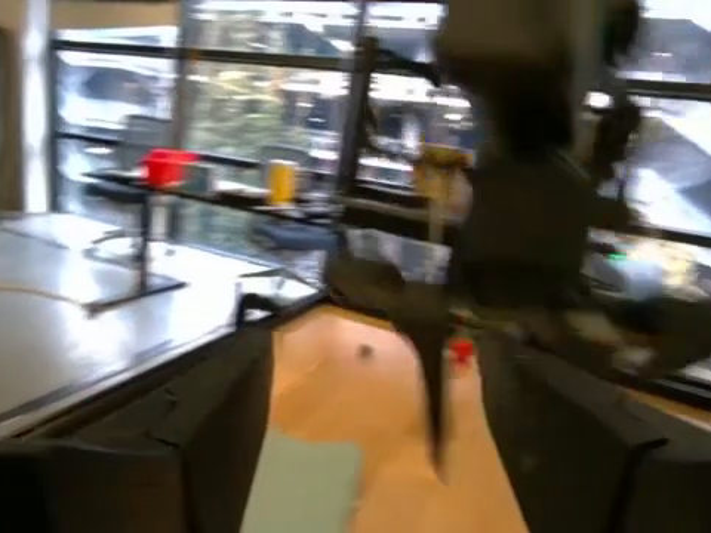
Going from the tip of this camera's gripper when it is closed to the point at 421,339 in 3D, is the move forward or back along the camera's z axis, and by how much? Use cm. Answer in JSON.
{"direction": "forward", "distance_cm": 13.5}

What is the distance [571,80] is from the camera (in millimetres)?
196

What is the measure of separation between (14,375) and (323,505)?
2.04 metres

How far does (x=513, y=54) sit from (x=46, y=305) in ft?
9.73

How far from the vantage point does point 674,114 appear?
293.8 centimetres

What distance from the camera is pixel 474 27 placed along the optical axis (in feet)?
0.64

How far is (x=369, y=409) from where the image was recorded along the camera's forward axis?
531mm

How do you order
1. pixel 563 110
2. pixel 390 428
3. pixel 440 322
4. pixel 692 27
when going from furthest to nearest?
pixel 692 27, pixel 390 428, pixel 440 322, pixel 563 110

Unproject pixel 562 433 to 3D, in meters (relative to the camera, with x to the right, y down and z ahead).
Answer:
(0.031, 0.026, 0.074)

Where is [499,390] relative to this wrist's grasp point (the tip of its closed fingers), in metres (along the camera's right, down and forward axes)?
(0.023, 0.004, -0.015)

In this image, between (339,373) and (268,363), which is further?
(339,373)

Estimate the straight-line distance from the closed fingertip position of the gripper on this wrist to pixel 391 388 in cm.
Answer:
49.5

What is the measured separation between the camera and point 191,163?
2350mm

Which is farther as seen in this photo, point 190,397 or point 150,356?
point 150,356

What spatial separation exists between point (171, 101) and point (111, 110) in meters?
0.61

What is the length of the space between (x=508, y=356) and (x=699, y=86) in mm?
3540

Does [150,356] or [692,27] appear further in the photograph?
[692,27]

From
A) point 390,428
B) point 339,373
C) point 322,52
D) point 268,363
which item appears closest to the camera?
point 268,363

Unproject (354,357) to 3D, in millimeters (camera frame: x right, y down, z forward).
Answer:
(-2, 125, 656)

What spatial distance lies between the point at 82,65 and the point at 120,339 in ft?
9.48

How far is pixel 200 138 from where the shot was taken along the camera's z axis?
3.80 metres

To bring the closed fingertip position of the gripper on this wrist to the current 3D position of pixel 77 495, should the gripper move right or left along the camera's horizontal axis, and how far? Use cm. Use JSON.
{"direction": "left", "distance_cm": 2.8}

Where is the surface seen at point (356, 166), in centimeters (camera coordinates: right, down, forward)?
(0.0, -25.2, 121.3)

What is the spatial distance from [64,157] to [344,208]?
12.916 feet

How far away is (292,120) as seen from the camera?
3.60 meters

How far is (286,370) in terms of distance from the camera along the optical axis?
0.59m

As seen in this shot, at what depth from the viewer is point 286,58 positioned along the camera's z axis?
351.7 cm
